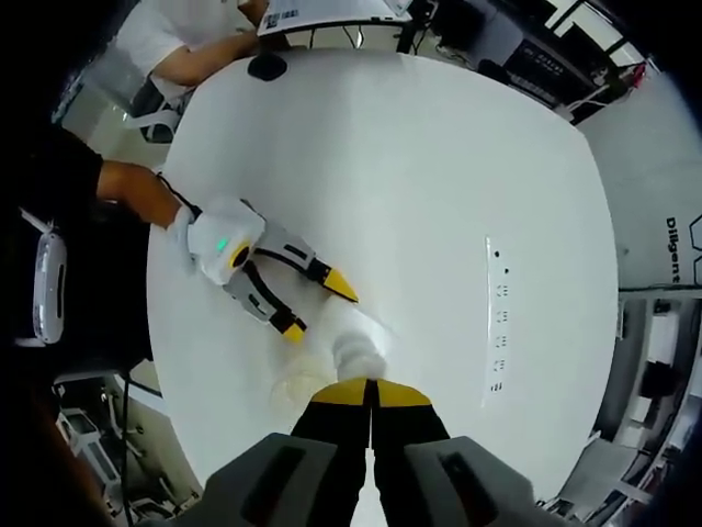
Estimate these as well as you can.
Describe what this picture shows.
A fisheye view from above a white table shows a person's arm with a white and grey gripper that has yellow-tipped fingers, another yellow-tipped gripper at the bottom edge, and an office-like room around the table.

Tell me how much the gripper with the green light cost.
The photo doesn't show what it cost, so I can't tell.

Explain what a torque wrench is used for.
A torque wrench is used to tighten bolts or nuts to a specific torque.

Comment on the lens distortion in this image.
Strong fisheye distortion with dark corners

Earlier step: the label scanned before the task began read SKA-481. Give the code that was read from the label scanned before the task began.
SKA-481

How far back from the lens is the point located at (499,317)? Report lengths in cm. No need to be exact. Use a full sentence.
Looking through the camera, the point located at (499,317) is about 32 cm away.

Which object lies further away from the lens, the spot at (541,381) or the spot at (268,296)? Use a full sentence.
In this photo, of the spot at (541,381) and the spot at (268,296), the more distant one is the spot at (541,381).

